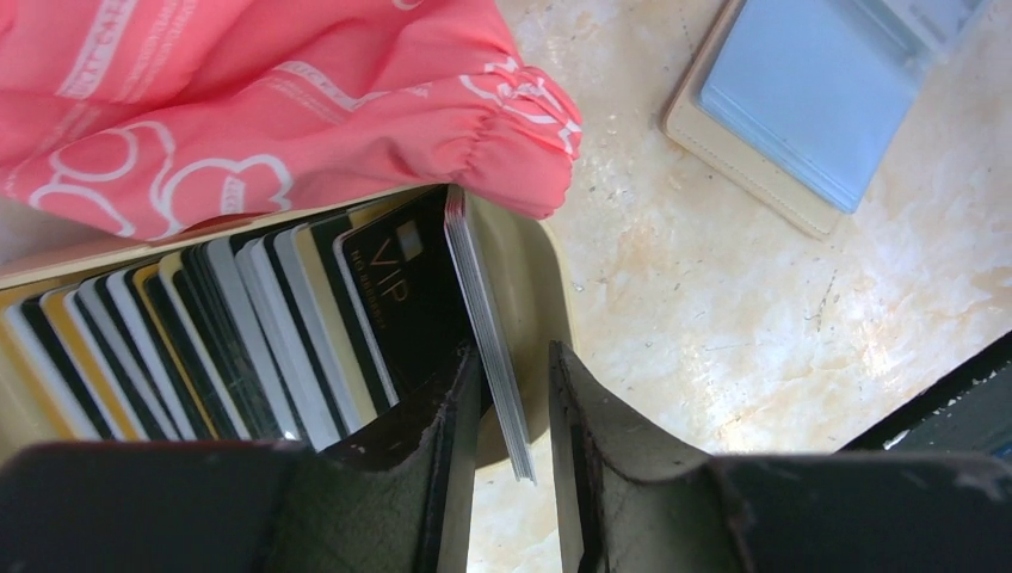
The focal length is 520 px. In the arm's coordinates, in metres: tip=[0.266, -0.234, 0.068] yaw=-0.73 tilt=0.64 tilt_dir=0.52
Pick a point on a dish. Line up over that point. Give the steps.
Dish: pixel (537, 287)
Where the gripper would land: (513, 351)
Error right in the picture ≈ 0.014 m
Error up in the picture ≈ 0.011 m
Picture right, in the arm's axes = (cos(yaw), sin(yaw)) = (cos(-0.73), sin(-0.73)) = (0.745, -0.667)
Picture up, in the arm's axes = (-sin(yaw), cos(yaw)) = (0.667, 0.745)
Move = error right × picture right + error up × picture up = 0.014 × (0.745, -0.667) + 0.011 × (0.667, 0.745) = (0.018, -0.001) m
Goal = tip + move = (0.266, -0.234) + (0.018, -0.001) = (0.284, -0.235) m
Distance to move = √(0.018² + (-0.001)²) = 0.018 m
Already lined up (within 0.02 m)? 0.018 < 0.02, so yes
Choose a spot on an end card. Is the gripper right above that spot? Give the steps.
End card: pixel (479, 287)
Where the gripper would land: (513, 351)
Error right in the picture ≈ -0.010 m
Error up in the picture ≈ 0.020 m
Picture right, in the arm's axes = (cos(yaw), sin(yaw)) = (cos(-0.73), sin(-0.73)) = (0.745, -0.667)
Picture up, in the arm's axes = (-sin(yaw), cos(yaw)) = (0.667, 0.745)
Move = error right × picture right + error up × picture up = -0.010 × (0.745, -0.667) + 0.020 × (0.667, 0.745) = (0.006, 0.022) m
Goal = tip + move = (0.266, -0.234) + (0.006, 0.022) = (0.272, -0.212) m
Distance to move = √(0.006² + 0.022²) = 0.023 m
Lined up (within 0.02 m)? 0.023 ≥ 0.02, so no
